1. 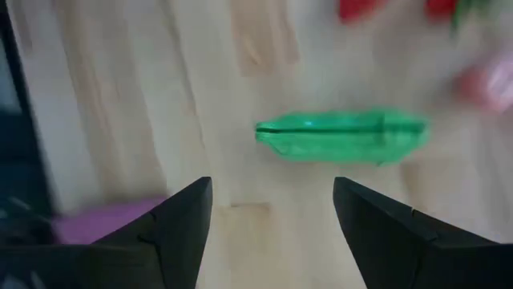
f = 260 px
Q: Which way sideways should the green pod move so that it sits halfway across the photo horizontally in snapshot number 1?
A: left
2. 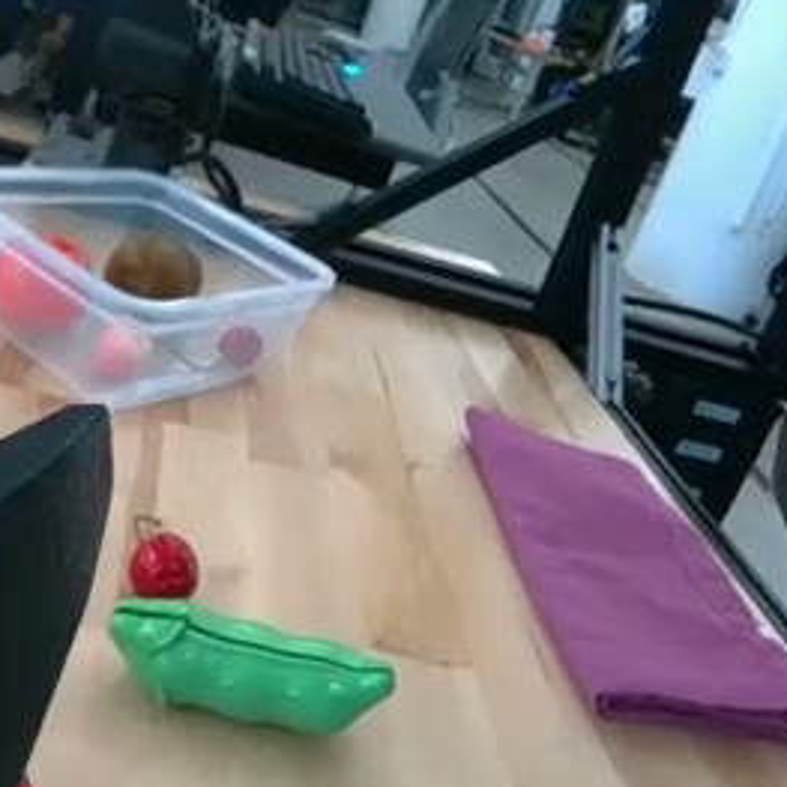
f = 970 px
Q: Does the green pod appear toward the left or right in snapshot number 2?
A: left
